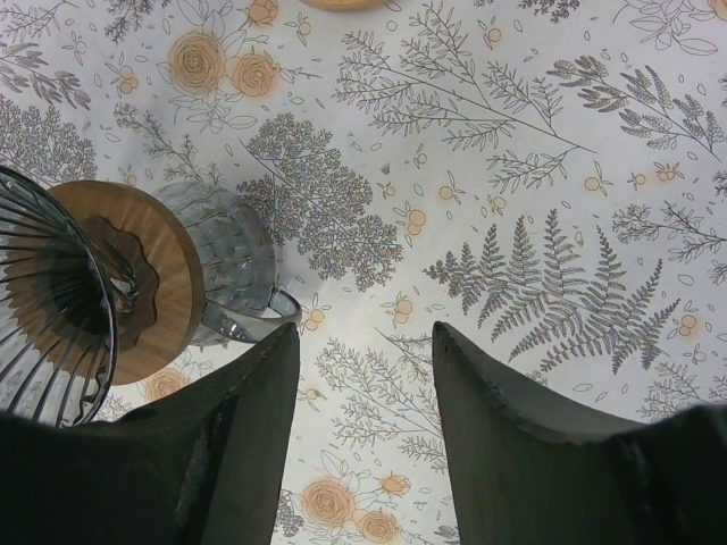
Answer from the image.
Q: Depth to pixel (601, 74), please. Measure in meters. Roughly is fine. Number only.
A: 0.26
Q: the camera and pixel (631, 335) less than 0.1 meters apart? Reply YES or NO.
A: NO.
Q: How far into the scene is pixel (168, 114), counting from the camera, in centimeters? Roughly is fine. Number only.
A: 30
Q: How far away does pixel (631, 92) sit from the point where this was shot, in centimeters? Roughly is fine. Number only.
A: 26
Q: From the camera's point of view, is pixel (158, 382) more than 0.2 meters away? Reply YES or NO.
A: YES.
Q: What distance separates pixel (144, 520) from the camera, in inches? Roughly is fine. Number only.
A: 2
